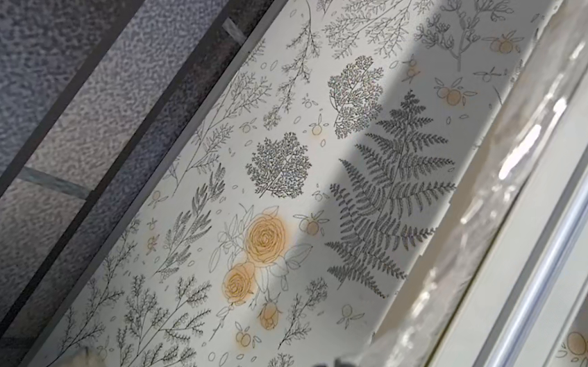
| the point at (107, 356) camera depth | 0.444 metres |
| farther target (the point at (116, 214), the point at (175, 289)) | The point at (116, 214) |
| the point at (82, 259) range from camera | 0.499 metres |
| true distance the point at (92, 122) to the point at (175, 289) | 0.155 metres |
